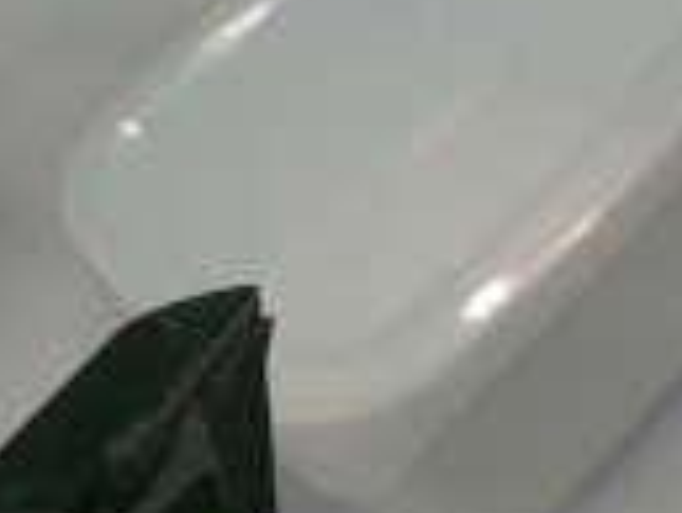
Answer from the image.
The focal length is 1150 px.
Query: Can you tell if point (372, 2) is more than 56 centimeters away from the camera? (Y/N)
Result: N
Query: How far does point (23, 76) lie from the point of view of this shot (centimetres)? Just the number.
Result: 39.3
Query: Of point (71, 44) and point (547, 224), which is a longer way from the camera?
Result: point (71, 44)
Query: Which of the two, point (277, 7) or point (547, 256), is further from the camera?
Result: point (277, 7)
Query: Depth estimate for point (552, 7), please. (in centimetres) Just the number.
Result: 20.8
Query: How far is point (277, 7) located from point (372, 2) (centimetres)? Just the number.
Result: 2.3
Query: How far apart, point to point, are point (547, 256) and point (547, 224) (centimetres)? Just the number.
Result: 0.6
